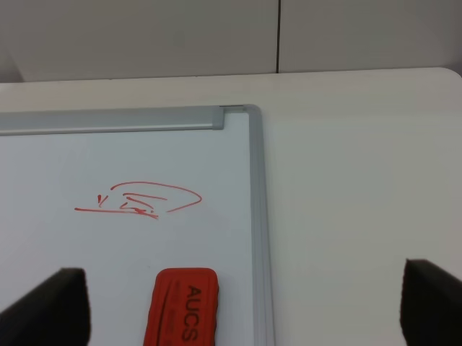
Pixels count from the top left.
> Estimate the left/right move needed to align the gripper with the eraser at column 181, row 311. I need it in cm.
4.0 to the left
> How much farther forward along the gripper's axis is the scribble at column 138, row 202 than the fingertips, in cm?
33.7
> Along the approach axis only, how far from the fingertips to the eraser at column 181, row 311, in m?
0.209
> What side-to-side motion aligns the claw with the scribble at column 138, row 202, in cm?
9.6 to the left
